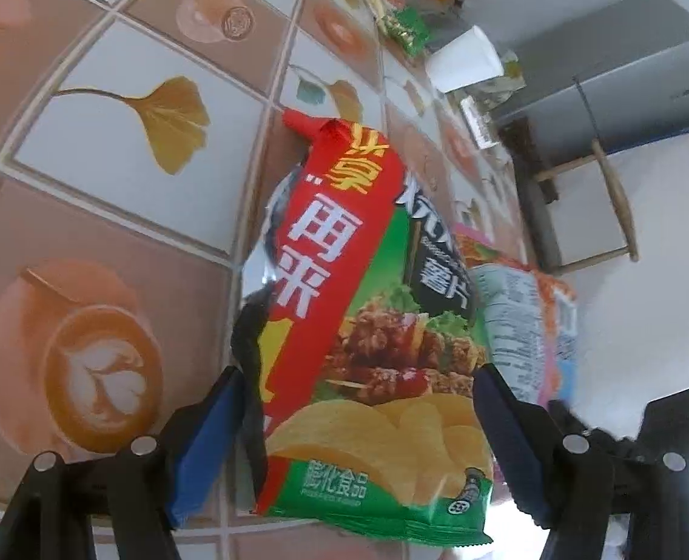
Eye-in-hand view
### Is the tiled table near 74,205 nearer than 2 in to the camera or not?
No.

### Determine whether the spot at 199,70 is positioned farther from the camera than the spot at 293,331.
Yes.

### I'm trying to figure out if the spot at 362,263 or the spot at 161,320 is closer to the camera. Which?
Closer: the spot at 161,320

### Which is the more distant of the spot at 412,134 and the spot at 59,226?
The spot at 412,134 is further.

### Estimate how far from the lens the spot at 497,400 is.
Estimated at 3.7 in.

